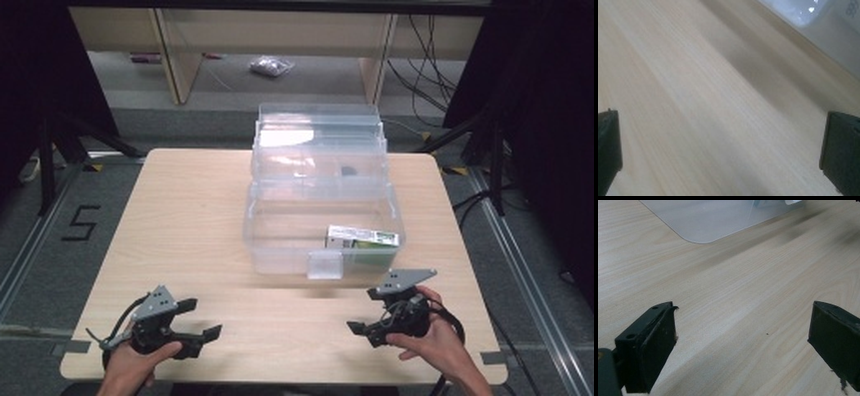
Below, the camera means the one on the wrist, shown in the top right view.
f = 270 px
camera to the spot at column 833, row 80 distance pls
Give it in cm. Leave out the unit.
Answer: 19
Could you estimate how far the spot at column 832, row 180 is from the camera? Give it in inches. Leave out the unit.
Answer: 4
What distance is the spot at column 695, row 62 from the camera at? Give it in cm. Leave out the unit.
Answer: 20
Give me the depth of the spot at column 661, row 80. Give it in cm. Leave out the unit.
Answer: 19
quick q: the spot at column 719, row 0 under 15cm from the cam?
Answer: nope
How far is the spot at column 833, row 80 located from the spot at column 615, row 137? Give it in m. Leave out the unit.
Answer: 0.15
